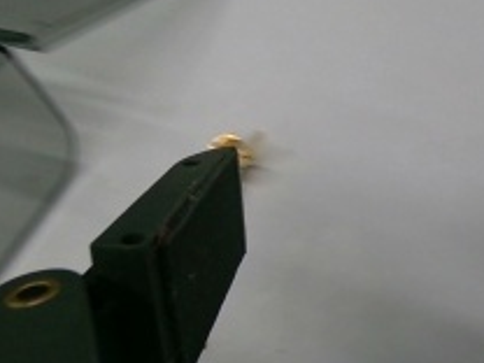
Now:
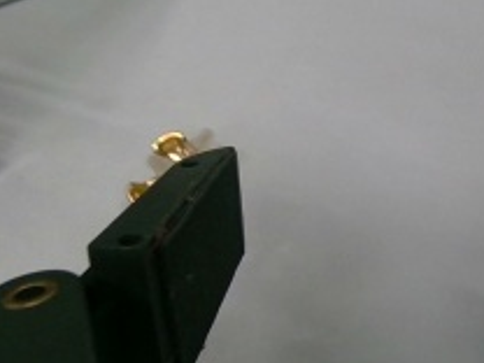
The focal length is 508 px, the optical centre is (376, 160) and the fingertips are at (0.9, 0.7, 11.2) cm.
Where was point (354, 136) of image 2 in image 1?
[383, 135]
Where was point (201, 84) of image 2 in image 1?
[248, 91]
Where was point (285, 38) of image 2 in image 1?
[320, 45]
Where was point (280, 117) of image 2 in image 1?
[318, 119]
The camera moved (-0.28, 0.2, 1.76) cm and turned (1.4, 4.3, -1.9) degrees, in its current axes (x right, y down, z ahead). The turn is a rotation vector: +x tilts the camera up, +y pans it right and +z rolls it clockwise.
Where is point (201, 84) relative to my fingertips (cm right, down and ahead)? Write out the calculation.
In image 1: (248, 91)
Lens distortion: small
Corrected for the turn = (248, 91) rotated by (-1.4, -4.3, 1.9) degrees = (209, 97)
Shift in y = 97 - 84 = 13 px
Pixels from centre = 97 - 160 = -63 px
Depth = (focal length × move down - pixels from centre × move ahead) / shift = (508 × 0.2 - (-63) × 1.76) / 13 = (101.6 - (-110.88)) / 13 = 212.48 / 13 = 16.3 cm
Right of the camera = (x - centre x) × depth / focal length = (201 - 376) × 16.3 / 508 = -5.6 cm
Down from the camera = (y - centre y) × depth / focal length = (84 - 160) × 16.3 / 508 = -2.4 cm
From the fingertips = (right, down, depth) - fingertips = (-5.6, -2.4, 16.3) - (0.9, 0.7, 11.2) = (-6.5, -3.1, 5.1) cm
Is that point where the fingertips would close? no
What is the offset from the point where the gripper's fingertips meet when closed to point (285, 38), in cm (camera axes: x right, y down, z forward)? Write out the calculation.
In image 1: (320, 45)
Lens distortion: small
Corrected for the turn = (320, 45) rotated by (-1.4, -4.3, 1.9) degrees = (285, 54)
Shift in y = 54 - 38 = 16 px
Pixels from centre = 54 - 160 = -106 px
Depth = (focal length × move down - pixels from centre × move ahead) / shift = (508 × 0.2 - (-106) × 1.76) / 16 = (101.6 - (-186.56)) / 16 = 288.16 / 16 = 18.0 cm
Right of the camera = (x - centre x) × depth / focal length = (285 - 376) × 18.0 / 508 = -3.2 cm
Down from the camera = (y - centre y) × depth / focal length = (38 - 160) × 18.0 / 508 = -4.3 cm
From the fingertips = (right, down, depth) - fingertips = (-3.2, -4.3, 18.0) - (0.9, 0.7, 11.2) = (-4.1, -5.0, 6.8) cm
Is that point where the fingertips would close? no
